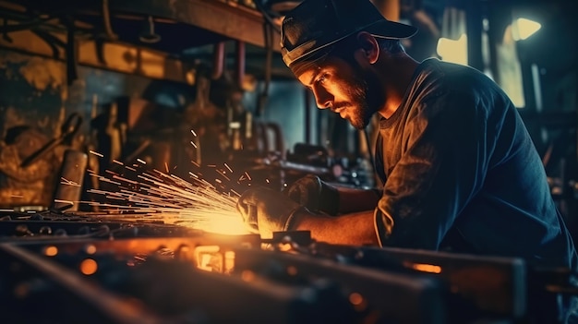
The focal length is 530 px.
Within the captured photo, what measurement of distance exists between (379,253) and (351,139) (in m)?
5.11

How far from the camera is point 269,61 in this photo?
180 inches

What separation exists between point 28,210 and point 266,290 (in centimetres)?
274

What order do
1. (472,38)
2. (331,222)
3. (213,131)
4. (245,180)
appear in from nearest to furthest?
(331,222), (245,180), (213,131), (472,38)

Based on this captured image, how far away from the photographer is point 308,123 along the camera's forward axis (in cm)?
600

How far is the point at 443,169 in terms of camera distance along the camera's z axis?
1.74 m

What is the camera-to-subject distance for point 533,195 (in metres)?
2.07

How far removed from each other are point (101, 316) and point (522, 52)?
639 cm

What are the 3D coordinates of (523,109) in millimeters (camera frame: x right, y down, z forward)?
(2249, -504, 5109)

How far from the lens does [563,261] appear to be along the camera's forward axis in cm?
203

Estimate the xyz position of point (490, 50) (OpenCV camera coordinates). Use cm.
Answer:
(225, -125, 596)

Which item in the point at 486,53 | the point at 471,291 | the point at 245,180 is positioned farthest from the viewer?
the point at 486,53

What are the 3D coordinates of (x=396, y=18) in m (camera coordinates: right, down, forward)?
(1.00, -1.32, 4.94)

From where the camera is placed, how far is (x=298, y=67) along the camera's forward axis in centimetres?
239

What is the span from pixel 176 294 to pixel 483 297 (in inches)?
23.6

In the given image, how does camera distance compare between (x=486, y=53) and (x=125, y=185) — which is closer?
(x=125, y=185)

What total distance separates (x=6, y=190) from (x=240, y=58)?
2116 millimetres

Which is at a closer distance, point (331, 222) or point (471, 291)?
point (471, 291)

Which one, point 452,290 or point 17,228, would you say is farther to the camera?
point 17,228

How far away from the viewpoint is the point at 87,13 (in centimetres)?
362

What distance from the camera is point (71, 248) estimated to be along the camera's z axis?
1300mm

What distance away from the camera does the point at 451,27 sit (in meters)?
7.12

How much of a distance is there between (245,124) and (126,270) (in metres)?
3.79
